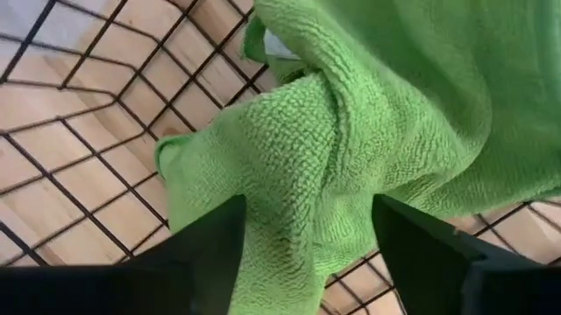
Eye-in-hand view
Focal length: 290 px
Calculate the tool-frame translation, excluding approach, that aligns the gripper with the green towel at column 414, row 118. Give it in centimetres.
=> The sideways and vertical offset from the gripper's axis to the green towel at column 414, row 118 is 3.8 centimetres to the right and 3.2 centimetres up.
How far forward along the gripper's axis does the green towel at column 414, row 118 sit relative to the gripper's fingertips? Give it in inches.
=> Roughly 0.4 inches ahead of the tips.
